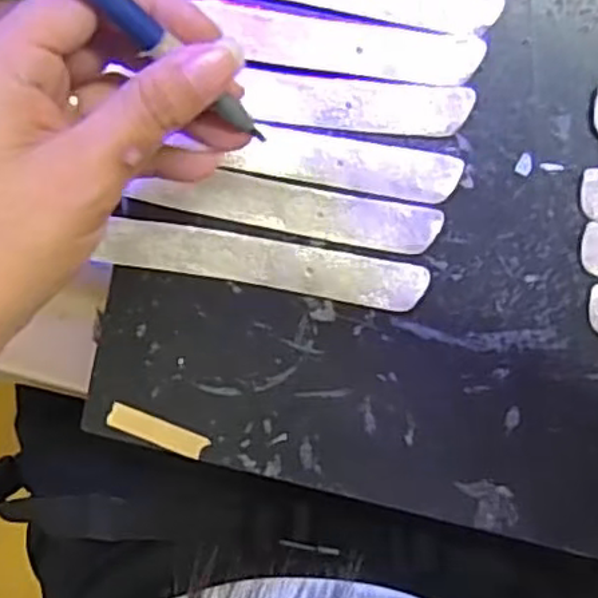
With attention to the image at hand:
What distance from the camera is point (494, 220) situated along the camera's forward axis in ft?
1.020

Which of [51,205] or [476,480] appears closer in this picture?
[51,205]

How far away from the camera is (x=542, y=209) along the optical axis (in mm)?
310

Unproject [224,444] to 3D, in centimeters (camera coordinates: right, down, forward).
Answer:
(-3.1, 5.9, 32.5)

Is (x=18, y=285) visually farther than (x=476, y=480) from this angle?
No

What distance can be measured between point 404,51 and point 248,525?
223 millimetres

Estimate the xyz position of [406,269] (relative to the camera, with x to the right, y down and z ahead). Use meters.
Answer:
(0.040, -0.011, 0.312)

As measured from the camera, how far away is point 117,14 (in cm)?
21.9

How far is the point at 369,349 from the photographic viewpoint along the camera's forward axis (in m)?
0.318

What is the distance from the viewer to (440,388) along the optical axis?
1.049 feet

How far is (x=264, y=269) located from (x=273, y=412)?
58 millimetres

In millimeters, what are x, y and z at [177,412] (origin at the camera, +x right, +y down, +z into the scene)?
(-50, 46, 324)

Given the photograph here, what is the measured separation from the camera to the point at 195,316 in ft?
1.046

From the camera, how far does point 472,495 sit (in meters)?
0.325

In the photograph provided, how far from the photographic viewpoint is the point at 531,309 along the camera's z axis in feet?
1.031

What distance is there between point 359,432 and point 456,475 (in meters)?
0.042

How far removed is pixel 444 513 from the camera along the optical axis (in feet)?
1.069

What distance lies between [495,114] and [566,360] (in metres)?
0.097

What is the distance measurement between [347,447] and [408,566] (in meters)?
0.078

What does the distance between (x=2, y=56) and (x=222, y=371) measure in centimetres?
15.6

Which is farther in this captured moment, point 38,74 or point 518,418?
point 518,418
